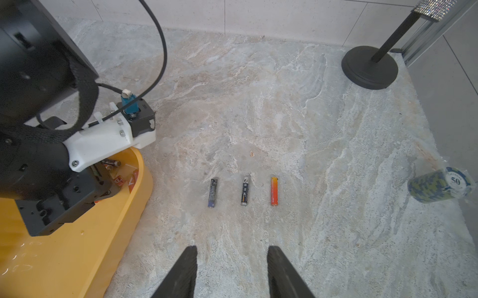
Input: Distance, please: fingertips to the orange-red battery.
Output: 0.180 m
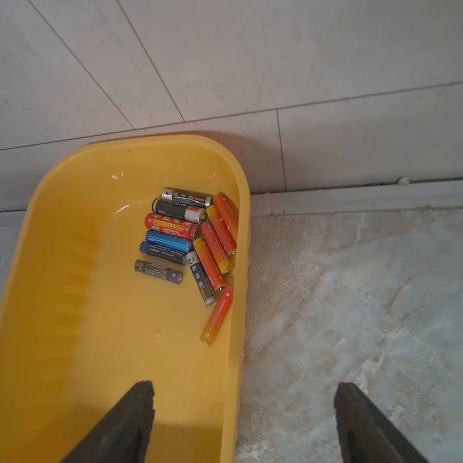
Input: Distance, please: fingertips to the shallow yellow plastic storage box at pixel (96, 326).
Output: 0.190 m
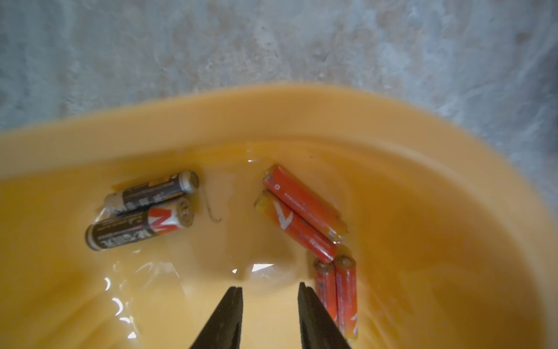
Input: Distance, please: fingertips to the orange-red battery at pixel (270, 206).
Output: 0.041 m
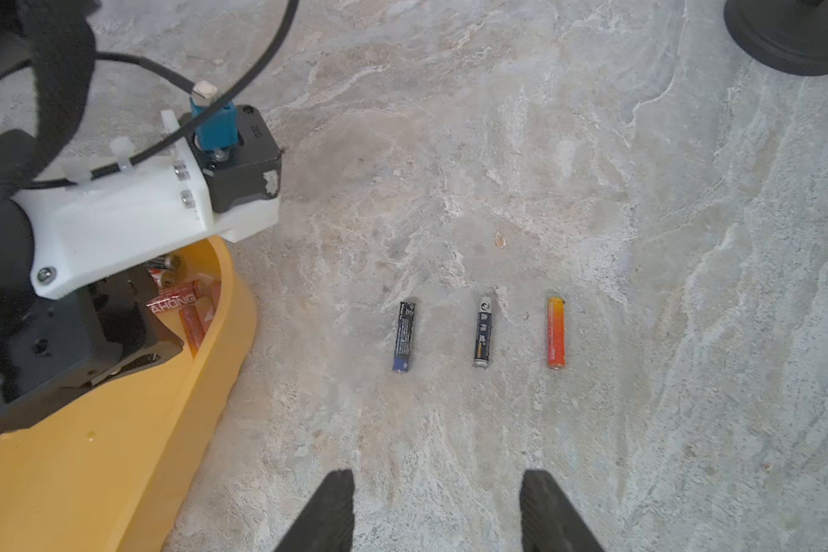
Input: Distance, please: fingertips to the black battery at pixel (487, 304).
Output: 0.183 m
